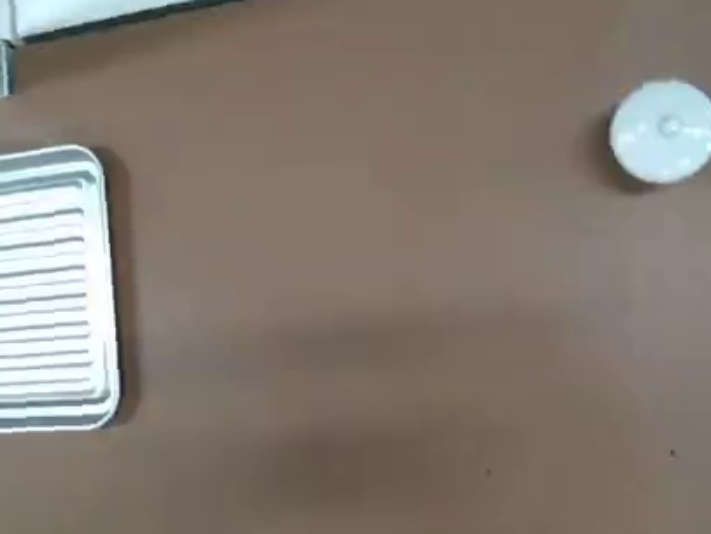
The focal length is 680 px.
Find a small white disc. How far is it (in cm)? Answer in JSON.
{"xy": [664, 125], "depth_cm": 34.1}
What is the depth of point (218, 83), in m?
0.448
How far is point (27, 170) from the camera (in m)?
0.485
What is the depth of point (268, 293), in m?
0.441
